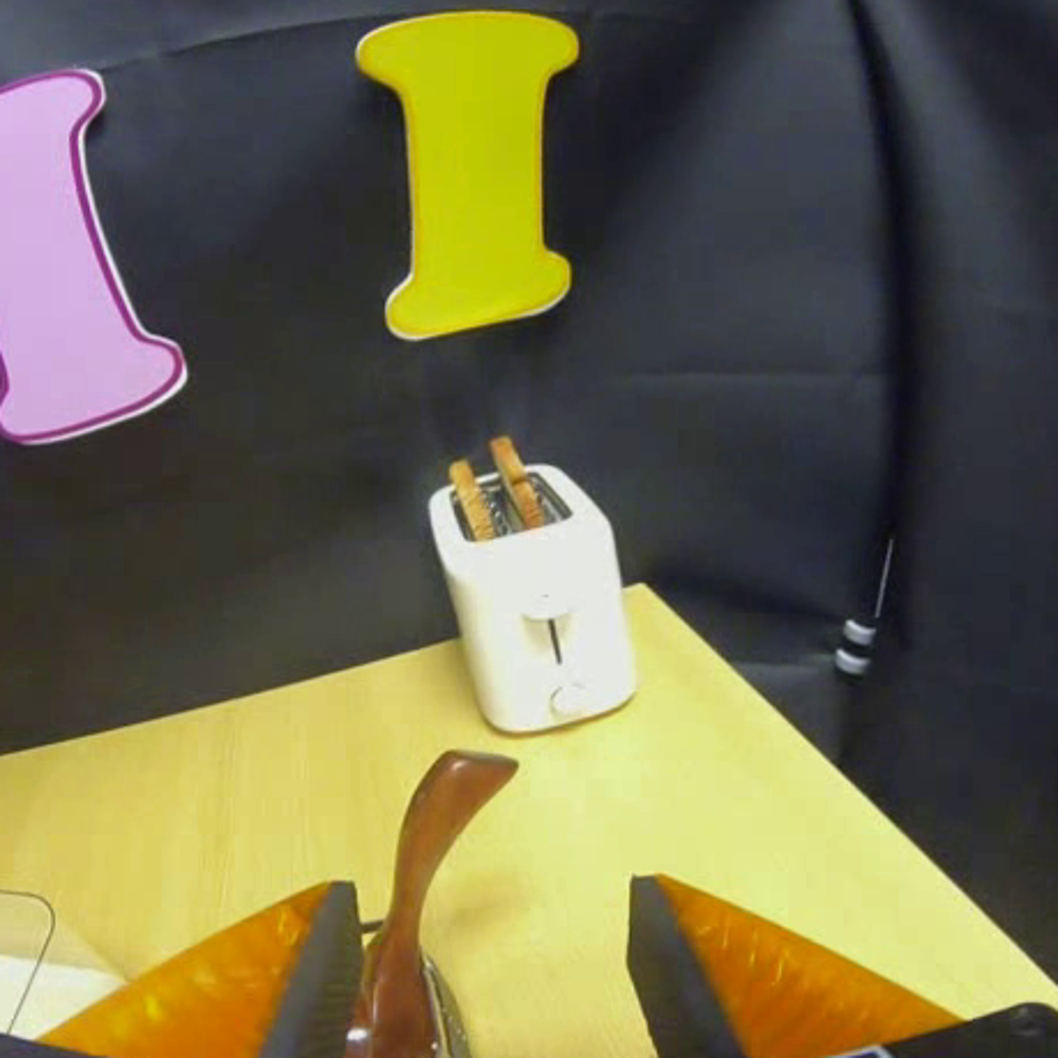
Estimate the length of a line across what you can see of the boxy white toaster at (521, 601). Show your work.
True size ≈ 11.3 cm
Edges: (459, 618), (619, 575)
Apparent size = sqrt((619 - 459)^2 + (618 - 575)^2) = 166 px
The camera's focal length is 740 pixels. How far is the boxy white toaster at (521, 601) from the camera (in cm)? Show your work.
Depth = focal length * true size / apparent size = 740 * 11.3 / 166 = 50.4 cm
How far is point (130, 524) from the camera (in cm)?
54.5
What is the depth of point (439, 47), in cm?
39.7
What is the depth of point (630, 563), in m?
0.698
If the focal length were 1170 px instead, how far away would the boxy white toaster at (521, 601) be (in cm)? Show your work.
Depth = focal length * true size / apparent size = 1170 * 11.3 / 166 = 79.6 cm
